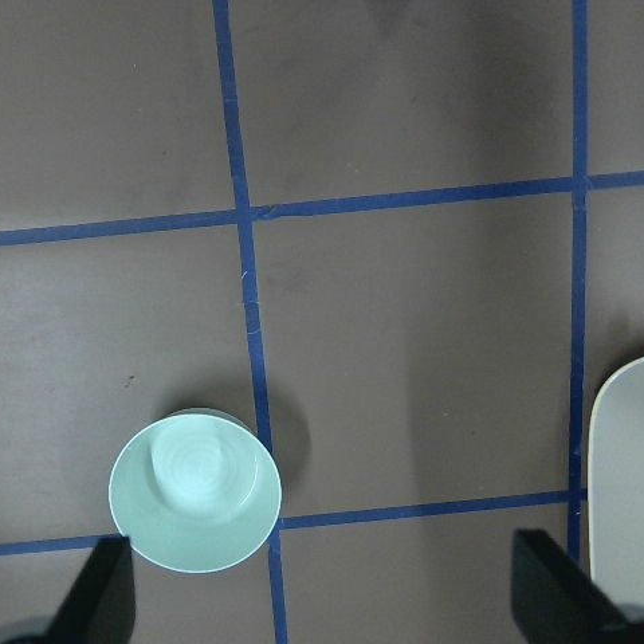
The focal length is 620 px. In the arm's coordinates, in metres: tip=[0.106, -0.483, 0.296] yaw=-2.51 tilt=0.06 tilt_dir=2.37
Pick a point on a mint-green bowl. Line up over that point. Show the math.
Mint-green bowl: pixel (193, 483)
Where the gripper would land: (286, 341)
Gap right in the image ≈ -0.072 m
Gap up in the image ≈ -0.110 m
Image right, in the arm's axes = (cos(yaw), sin(yaw)) = (cos(-2.51), sin(-2.51)) = (-0.807, -0.590)
Image up, in the arm's axes = (-sin(yaw), cos(yaw)) = (0.590, -0.807)
Move = gap right × image right + gap up × image up = -0.072 × (-0.807, -0.590) + (-0.110) × (0.590, -0.807) = (-0.007, 0.131) m
Target = tip + move = (0.106, -0.483) + (-0.007, 0.131) = (0.099, -0.352) m
Length of the move = √((-0.007)² + 0.131²) = 0.131 m
Lined up before moving (within 0.02 m)? 0.131 ≥ 0.02, so no
